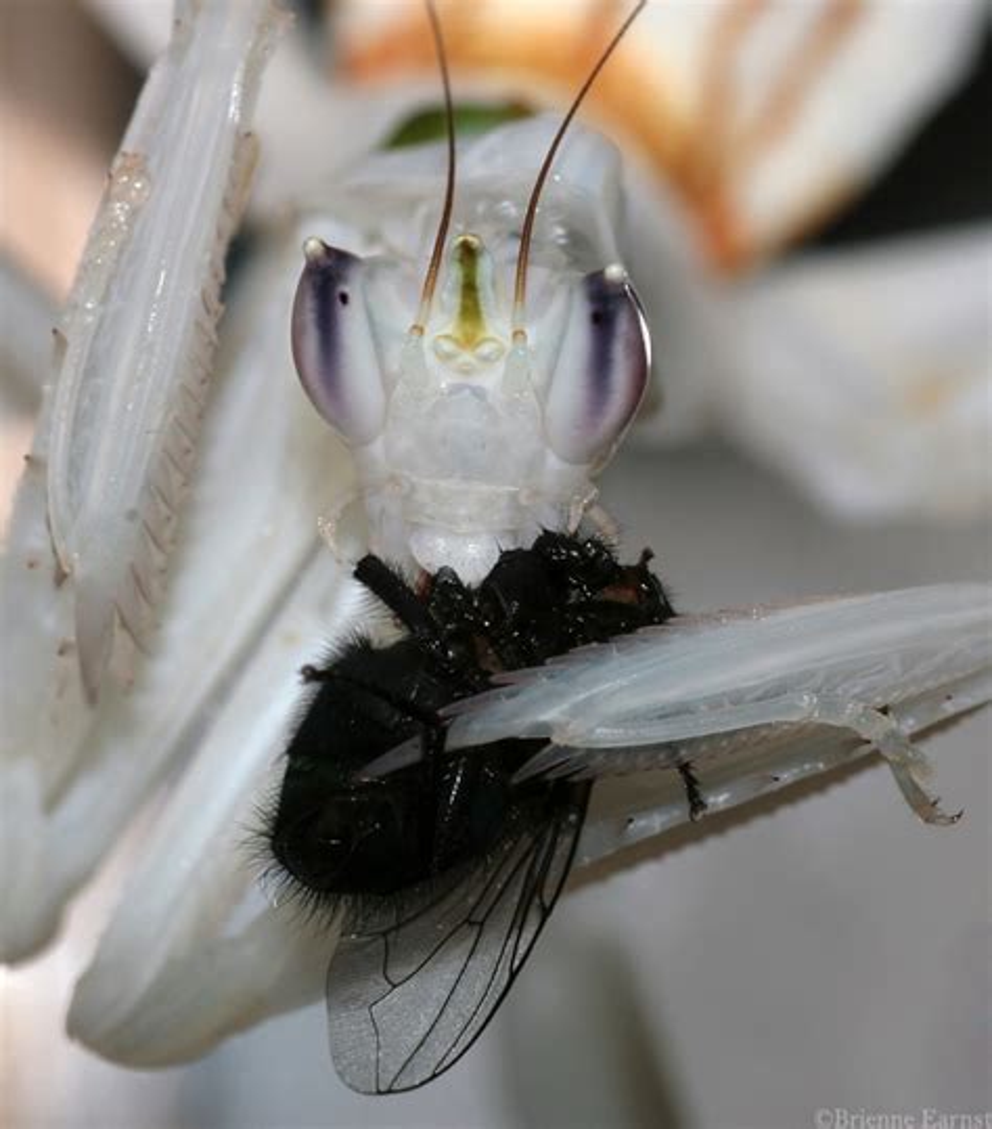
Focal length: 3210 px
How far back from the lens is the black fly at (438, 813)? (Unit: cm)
5.9
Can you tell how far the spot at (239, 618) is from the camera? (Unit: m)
0.074
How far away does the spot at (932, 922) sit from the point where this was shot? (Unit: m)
0.088
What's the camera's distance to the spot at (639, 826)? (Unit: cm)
6.4
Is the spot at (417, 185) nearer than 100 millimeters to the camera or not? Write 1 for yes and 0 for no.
1
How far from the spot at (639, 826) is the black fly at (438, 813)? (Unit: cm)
0.6
